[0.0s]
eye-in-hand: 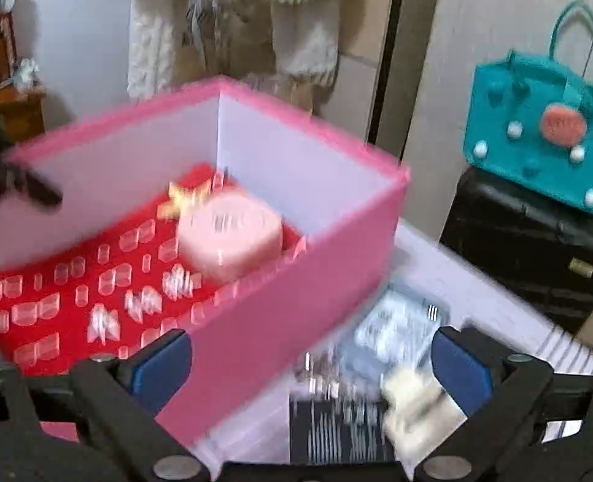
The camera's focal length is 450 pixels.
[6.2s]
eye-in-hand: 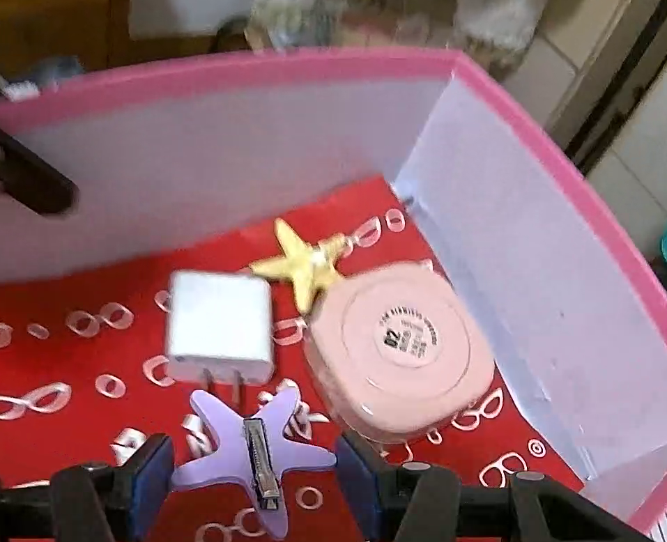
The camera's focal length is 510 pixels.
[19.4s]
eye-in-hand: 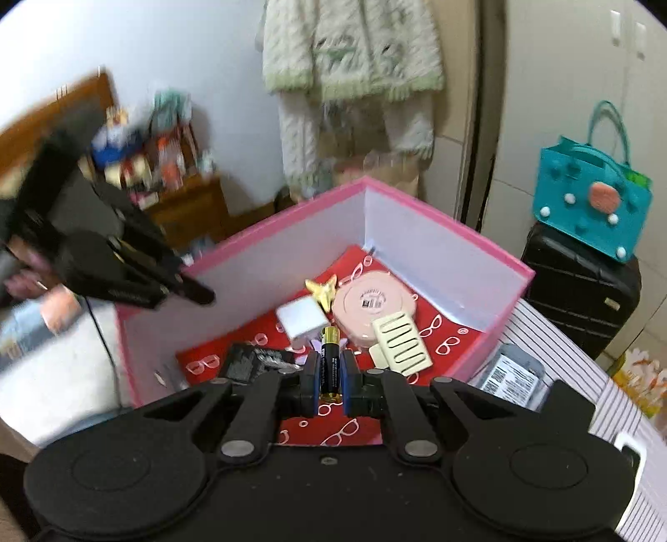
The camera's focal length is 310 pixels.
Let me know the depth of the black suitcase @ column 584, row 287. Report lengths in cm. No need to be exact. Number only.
57

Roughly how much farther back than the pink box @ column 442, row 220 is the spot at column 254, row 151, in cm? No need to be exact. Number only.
113

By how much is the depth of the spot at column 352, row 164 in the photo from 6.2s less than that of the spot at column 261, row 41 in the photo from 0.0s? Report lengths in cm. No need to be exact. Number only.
108

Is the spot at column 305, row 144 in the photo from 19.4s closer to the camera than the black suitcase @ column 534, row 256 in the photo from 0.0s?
no

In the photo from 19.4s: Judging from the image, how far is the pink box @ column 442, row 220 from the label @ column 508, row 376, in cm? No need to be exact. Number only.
16

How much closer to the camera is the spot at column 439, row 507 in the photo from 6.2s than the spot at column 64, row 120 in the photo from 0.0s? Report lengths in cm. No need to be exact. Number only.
136

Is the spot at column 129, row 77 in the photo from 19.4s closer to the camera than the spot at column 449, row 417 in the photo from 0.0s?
no

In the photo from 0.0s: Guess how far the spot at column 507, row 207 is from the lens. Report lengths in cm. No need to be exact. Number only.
76

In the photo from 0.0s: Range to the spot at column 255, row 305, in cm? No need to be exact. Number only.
22

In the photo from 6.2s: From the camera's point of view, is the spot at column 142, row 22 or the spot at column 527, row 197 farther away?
spot at column 142, row 22

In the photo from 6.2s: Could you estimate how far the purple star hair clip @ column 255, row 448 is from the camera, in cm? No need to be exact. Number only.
19

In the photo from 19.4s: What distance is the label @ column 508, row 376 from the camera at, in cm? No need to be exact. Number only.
26

